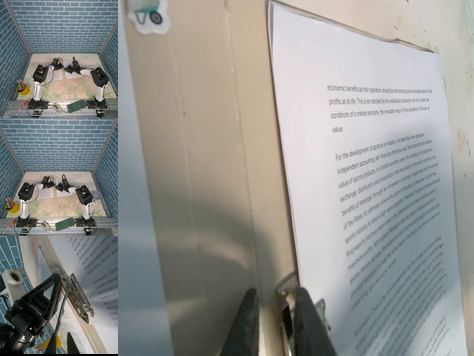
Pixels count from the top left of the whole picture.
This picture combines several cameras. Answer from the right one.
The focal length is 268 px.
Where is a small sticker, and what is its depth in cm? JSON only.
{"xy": [148, 11], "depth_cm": 8.1}
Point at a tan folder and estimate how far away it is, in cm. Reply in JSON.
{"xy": [199, 115], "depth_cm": 9.1}
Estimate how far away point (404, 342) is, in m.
0.179
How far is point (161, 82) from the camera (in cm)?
8.3
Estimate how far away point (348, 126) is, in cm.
14.6
